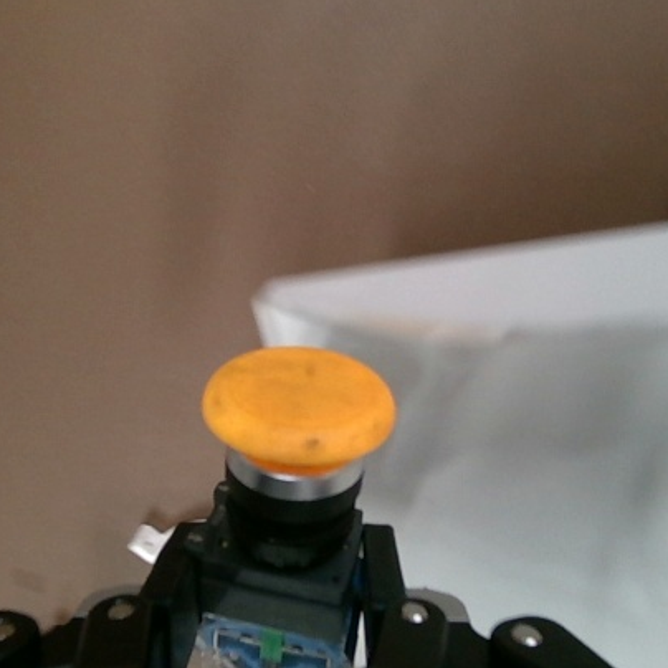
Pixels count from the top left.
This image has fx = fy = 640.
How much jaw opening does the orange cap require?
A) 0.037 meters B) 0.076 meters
A
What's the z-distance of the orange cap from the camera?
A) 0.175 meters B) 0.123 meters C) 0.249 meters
B
